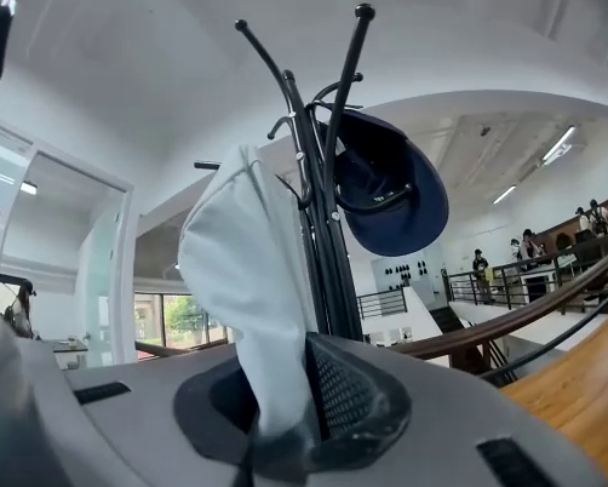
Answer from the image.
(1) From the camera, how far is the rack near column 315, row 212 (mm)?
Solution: About 215 mm
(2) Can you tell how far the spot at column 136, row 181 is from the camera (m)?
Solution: About 1.313 m
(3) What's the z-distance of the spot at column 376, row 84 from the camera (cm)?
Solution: About 87.7 cm
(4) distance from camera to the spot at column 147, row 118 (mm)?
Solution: About 1432 mm
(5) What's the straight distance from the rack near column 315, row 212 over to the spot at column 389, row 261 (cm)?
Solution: About 676.7 cm
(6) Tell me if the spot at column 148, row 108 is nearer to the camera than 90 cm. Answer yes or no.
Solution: No
